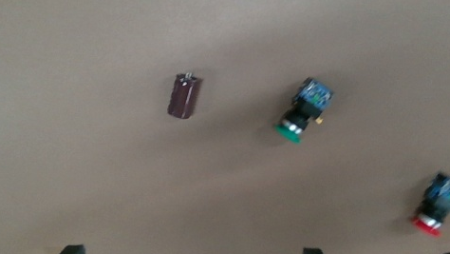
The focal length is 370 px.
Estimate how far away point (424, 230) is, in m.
0.481
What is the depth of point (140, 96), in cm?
48.1
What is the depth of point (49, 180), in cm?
51.8
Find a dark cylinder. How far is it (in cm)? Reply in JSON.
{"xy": [186, 87], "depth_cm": 44.9}
